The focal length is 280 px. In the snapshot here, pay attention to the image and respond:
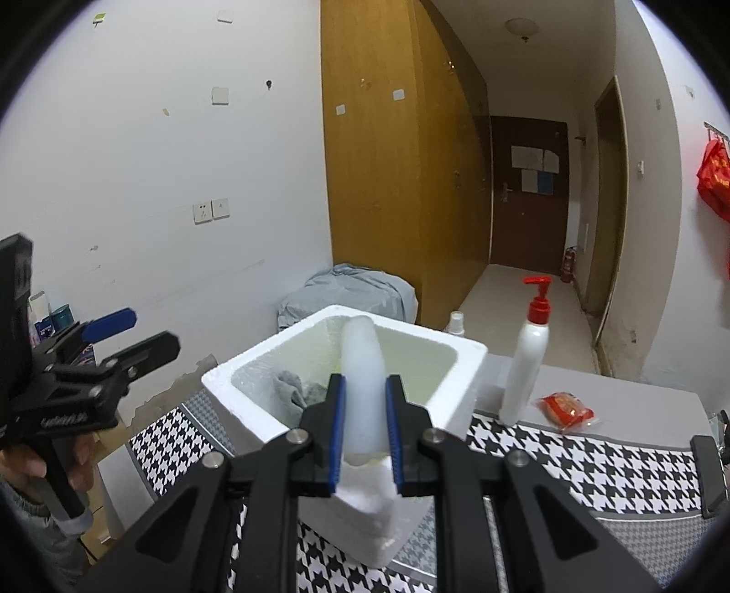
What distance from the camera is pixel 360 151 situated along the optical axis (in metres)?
1.33

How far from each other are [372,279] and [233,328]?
75.7cm

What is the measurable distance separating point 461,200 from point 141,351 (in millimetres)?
2175

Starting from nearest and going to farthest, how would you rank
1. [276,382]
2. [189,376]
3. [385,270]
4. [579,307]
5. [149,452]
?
[276,382] → [149,452] → [189,376] → [385,270] → [579,307]

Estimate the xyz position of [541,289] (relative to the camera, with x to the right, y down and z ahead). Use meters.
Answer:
(0.198, -0.024, 0.269)

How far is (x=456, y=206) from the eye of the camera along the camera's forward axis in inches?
72.52

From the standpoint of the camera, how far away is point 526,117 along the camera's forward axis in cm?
246.2

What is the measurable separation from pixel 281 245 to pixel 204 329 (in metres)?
0.58

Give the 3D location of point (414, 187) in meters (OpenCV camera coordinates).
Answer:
(0.245, -0.608, 1.278)

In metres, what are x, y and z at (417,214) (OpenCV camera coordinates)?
(0.261, -0.482, 1.327)

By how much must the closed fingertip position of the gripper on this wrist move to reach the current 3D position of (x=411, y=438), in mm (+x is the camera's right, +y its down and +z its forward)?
(12, 2, -53)

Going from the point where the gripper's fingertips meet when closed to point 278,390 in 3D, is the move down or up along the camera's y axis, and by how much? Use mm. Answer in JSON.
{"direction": "down", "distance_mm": 39}

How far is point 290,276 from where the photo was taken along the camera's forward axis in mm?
1464

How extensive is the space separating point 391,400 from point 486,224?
3.48 m

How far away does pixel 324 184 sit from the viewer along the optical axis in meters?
1.52

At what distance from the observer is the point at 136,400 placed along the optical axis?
809 millimetres

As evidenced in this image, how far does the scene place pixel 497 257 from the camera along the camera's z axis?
3.50 m

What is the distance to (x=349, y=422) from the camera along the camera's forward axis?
10.4 centimetres

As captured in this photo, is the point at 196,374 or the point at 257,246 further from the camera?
the point at 257,246

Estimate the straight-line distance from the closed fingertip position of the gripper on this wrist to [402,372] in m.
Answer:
0.15

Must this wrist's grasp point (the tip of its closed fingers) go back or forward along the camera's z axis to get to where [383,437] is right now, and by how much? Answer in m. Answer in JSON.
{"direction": "back", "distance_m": 0.029}

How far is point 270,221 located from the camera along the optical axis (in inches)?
49.74

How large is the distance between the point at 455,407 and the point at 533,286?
127.90 inches

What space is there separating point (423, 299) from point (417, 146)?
834 mm

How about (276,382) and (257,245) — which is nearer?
(276,382)

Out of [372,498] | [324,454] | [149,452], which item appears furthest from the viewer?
[149,452]

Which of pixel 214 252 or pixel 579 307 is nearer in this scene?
pixel 214 252
